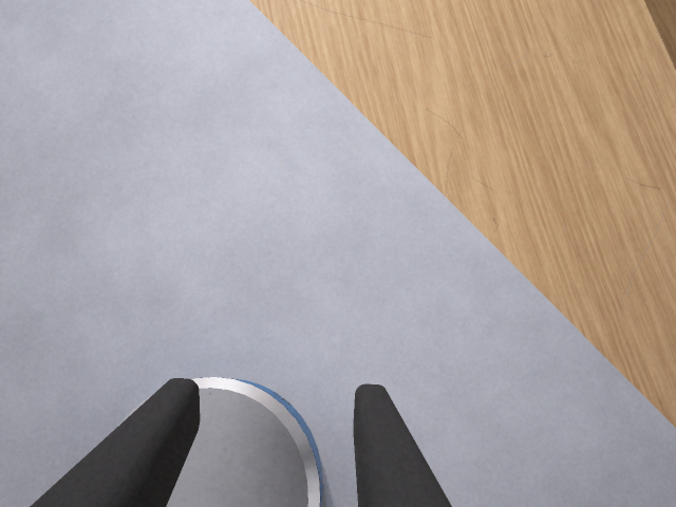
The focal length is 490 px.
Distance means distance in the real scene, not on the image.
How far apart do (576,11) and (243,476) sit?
0.958 ft

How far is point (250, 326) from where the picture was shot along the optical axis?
226 mm

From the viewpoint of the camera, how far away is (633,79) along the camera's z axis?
263 millimetres

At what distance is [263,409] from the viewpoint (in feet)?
0.601

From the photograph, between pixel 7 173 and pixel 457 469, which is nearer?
pixel 457 469

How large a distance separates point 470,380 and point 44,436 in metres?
0.189

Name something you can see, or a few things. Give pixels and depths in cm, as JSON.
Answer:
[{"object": "can", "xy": [247, 451], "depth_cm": 17.9}]

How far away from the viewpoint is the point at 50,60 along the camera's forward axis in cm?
26.6

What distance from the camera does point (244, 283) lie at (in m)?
0.232

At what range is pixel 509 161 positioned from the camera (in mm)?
250

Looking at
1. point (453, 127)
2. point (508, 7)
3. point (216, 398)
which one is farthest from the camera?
point (508, 7)

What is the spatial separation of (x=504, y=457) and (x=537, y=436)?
0.017 metres

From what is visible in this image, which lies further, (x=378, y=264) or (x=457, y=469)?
(x=378, y=264)

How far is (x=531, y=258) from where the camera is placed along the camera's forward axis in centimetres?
23.7

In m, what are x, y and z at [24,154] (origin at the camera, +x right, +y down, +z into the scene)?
(-0.161, -0.051, 0.251)

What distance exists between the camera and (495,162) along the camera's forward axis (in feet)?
0.822

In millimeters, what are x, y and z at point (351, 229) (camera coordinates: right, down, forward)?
(6, -12, 239)

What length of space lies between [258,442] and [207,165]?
13.8cm
